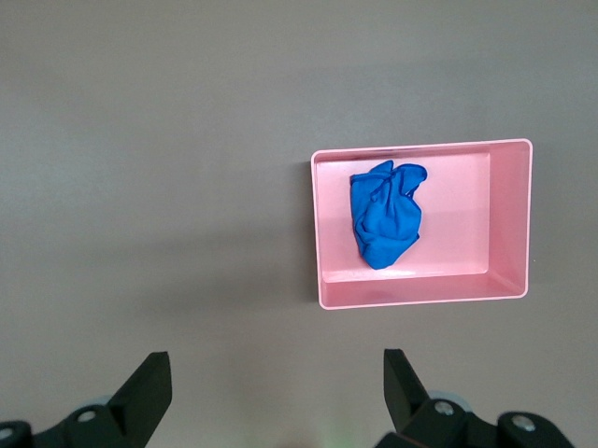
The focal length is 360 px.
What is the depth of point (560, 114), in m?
0.606
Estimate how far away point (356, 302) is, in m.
0.570
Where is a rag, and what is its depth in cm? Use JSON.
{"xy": [385, 213], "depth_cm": 60.4}
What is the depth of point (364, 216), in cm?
61.0
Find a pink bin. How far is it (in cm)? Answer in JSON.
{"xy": [416, 291], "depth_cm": 59.5}
